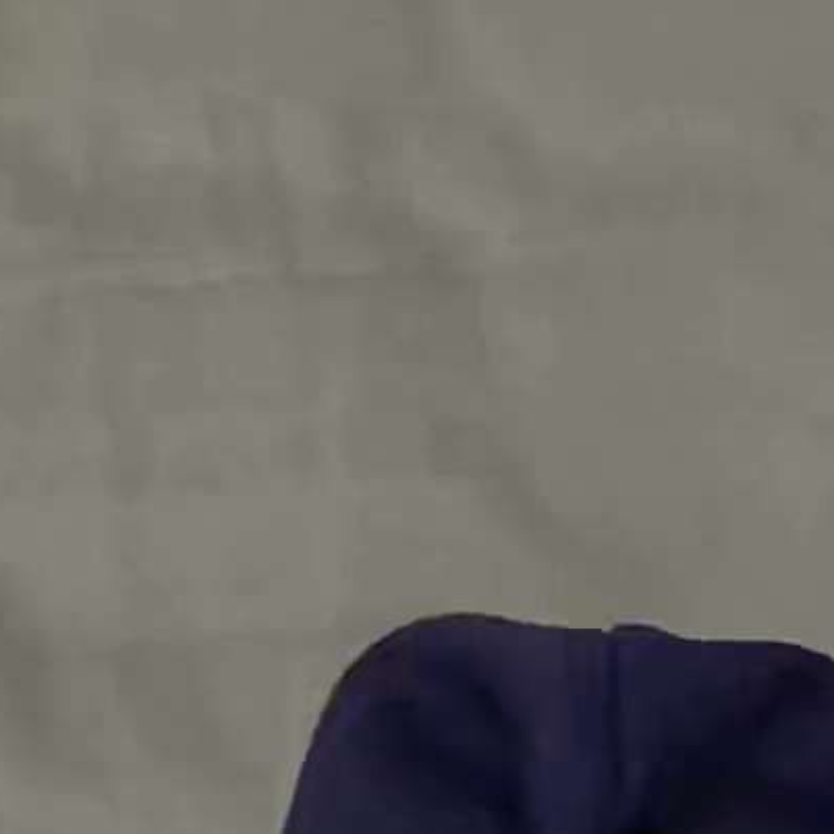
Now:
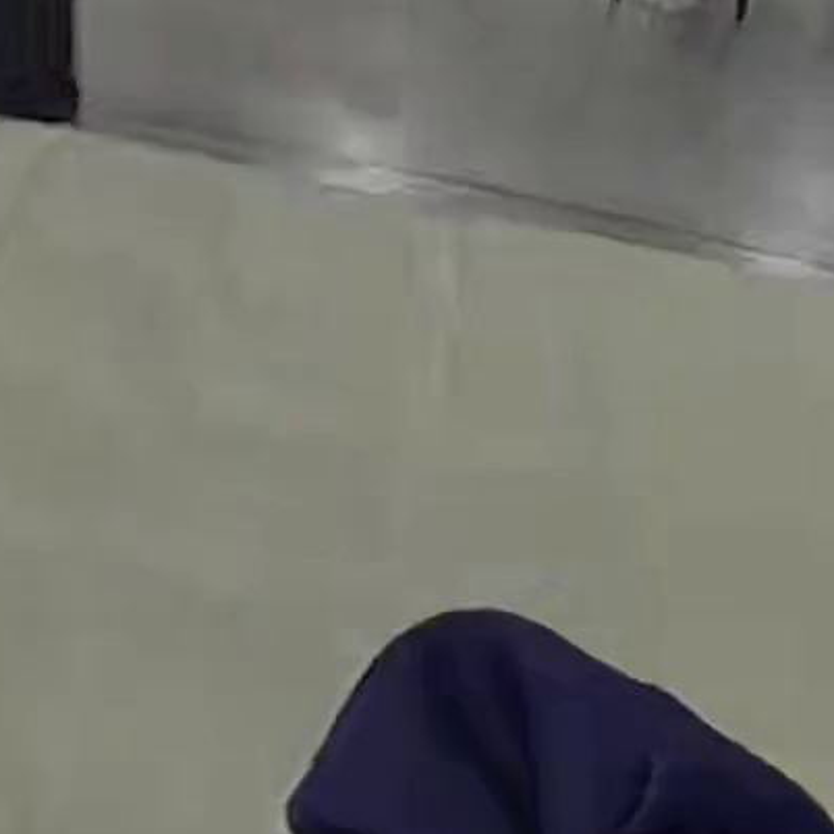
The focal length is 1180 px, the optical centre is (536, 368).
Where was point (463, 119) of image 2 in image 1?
out of view
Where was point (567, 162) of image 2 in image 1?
out of view
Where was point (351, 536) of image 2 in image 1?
out of view
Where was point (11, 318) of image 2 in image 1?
out of view
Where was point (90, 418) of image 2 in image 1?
out of view
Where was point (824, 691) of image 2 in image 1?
out of view
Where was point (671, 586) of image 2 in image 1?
out of view
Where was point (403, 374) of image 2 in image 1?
out of view
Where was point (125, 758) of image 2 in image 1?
out of view
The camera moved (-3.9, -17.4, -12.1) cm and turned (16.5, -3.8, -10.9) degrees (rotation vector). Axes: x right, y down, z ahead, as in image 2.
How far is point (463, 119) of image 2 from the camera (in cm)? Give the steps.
Match in image 1: out of view, so can't triangulate
Depth ≈ 217.5 cm
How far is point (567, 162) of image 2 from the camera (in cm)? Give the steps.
Match in image 1: out of view, so can't triangulate
Depth ≈ 212.0 cm
